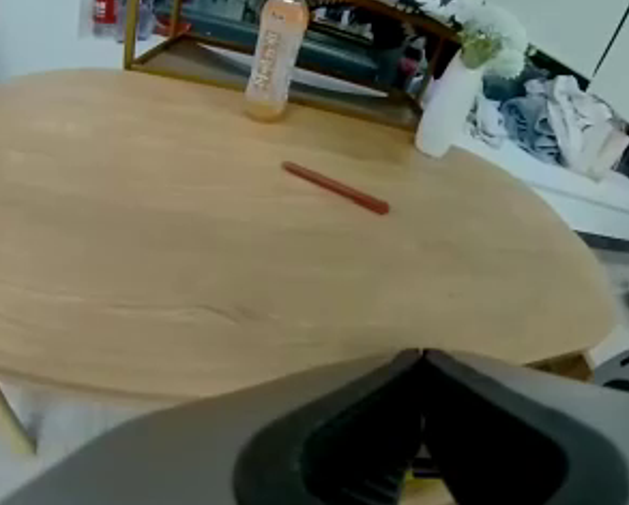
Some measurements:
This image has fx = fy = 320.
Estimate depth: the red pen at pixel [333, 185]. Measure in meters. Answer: 0.397 meters
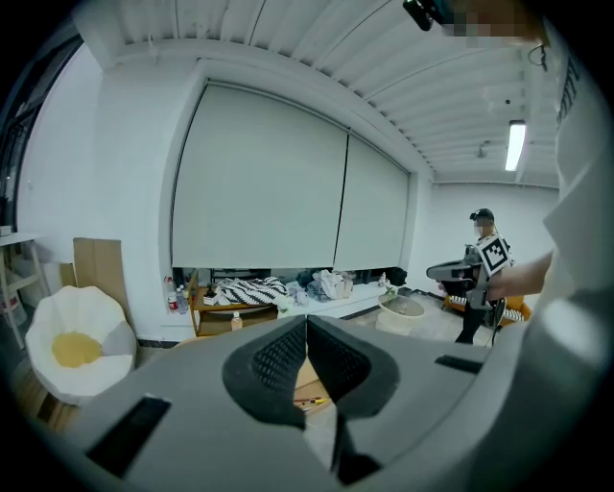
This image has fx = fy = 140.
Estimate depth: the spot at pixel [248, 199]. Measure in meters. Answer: 1.268 meters
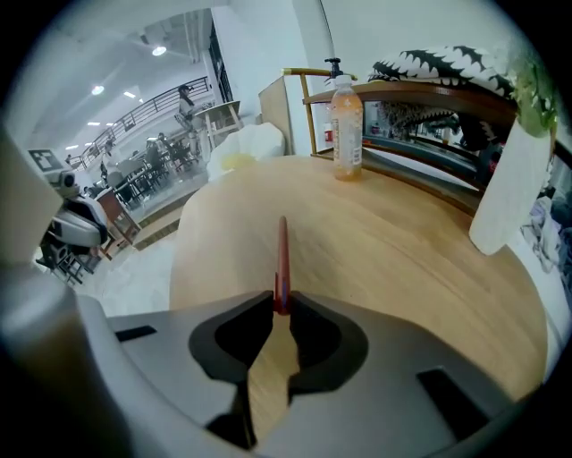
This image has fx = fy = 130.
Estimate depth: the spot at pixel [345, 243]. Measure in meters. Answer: 0.169 meters
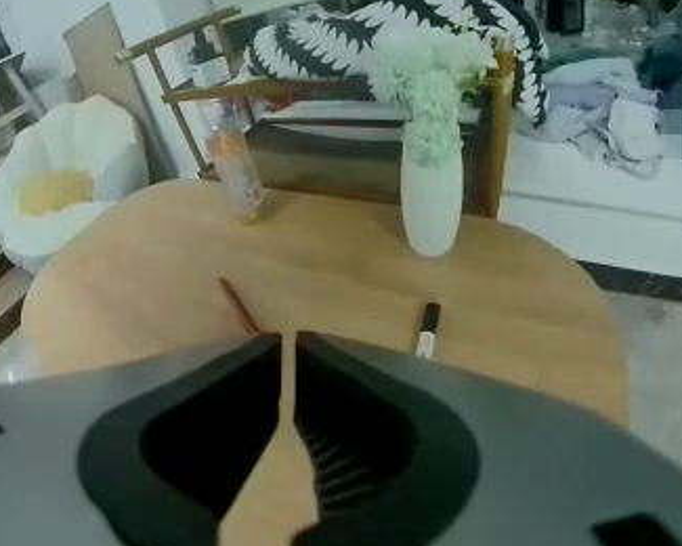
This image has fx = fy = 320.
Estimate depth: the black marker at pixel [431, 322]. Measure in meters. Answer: 0.377 meters
